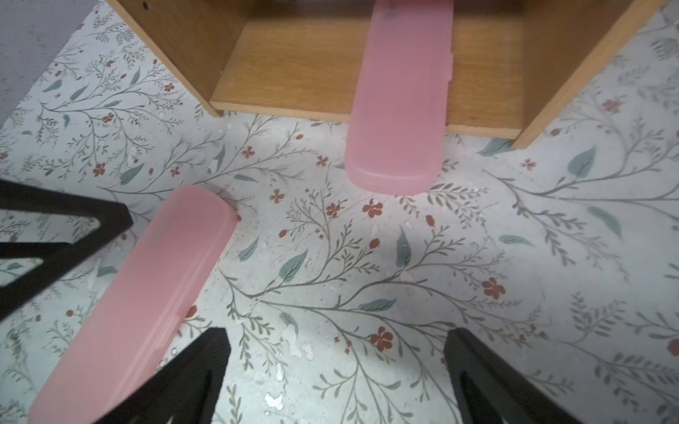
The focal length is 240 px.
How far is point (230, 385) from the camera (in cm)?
18.7
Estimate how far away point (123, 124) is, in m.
0.32
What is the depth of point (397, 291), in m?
0.19
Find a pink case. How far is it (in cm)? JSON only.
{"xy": [119, 346], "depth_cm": 19.6}
